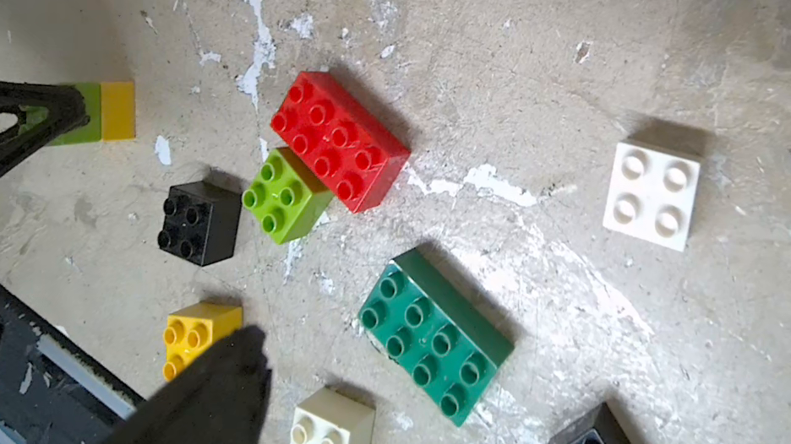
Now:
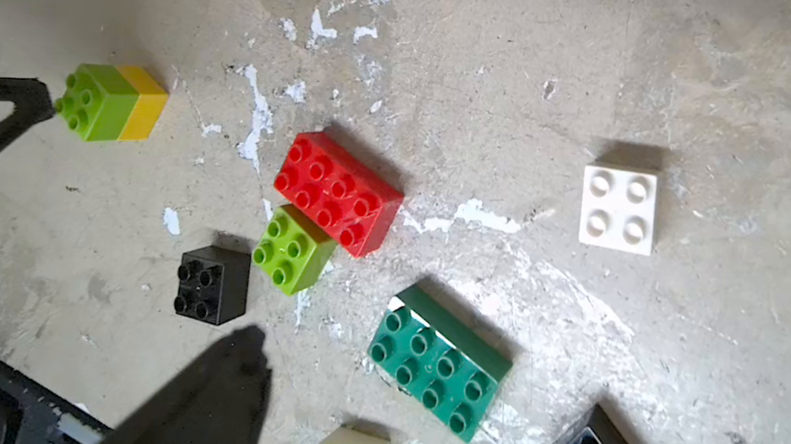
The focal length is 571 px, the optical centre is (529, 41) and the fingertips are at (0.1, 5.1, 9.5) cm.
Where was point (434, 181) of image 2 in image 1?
[445, 139]
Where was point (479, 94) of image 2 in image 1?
[503, 50]
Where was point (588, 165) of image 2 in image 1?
[620, 141]
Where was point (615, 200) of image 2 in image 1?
[649, 185]
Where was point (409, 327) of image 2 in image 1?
[405, 294]
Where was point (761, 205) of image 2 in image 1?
out of view
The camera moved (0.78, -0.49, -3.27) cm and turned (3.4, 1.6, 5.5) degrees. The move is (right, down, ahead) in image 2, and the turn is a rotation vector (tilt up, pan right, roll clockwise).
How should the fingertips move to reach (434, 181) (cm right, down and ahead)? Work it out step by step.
Same point in image 1: (445, 139)
Lens distortion: small
With the camera's turn undone = (445, 139) rotated by (-3.4, -1.6, -5.5) degrees = (439, 183)
Parallax in x = 439 − 434 = 5 px, too small to triangulate
Depth by eye ≈ 29.9 cm
Right of the camera ≈ -4.9 cm
Down from the camera ≈ 6.8 cm
From the fingertips = (right, down, depth) − fingertips = (-4.9, 6.8, 29.9) − (0.1, 5.1, 9.5) = (-5.0, 1.7, 20.4) cm
If I closed now, would that point be between the fingertips? no
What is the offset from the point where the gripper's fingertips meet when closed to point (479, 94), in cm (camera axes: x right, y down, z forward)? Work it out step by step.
Same point in image 1: (503, 50)
Lens distortion: small
With the camera's turn undone = (503, 50) rotated by (-3.4, -1.6, -5.5) degrees = (490, 87)
Parallax in x = 490 − 479 = 11 px
Pixels from centre = 490 − 529 = -39 px
Depth = (focal length × move right − pixels from centre × move ahead) / parallax = (571 × 0.78 − (-39) × (-3.27)) / 11 = (445.38 − 127.53) / 11 = 317.85 / 11 = 28.9 cm
Right of the camera ≈ -2.5 cm
Down from the camera ≈ 2.5 cm
From the fingertips = (right, down, depth) − fingertips = (-2.5, 2.5, 28.9) − (0.1, 5.1, 9.5) = (-2.6, -2.6, 19.4) cm
If I closed now, would that point be between the fingertips? no
